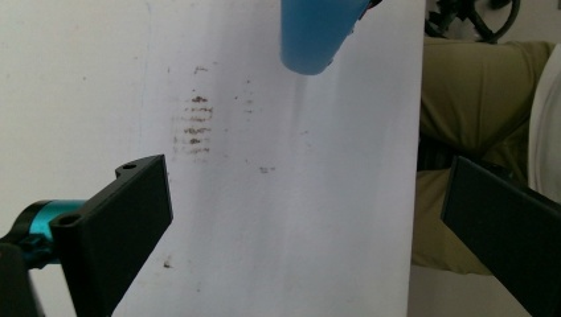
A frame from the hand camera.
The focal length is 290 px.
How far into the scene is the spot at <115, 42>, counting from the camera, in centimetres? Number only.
31.5
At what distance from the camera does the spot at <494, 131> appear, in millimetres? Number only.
447
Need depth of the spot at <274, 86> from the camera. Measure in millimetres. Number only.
312
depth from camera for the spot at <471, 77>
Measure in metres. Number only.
0.435
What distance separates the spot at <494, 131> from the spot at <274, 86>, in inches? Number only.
14.5
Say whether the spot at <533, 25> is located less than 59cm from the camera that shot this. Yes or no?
No
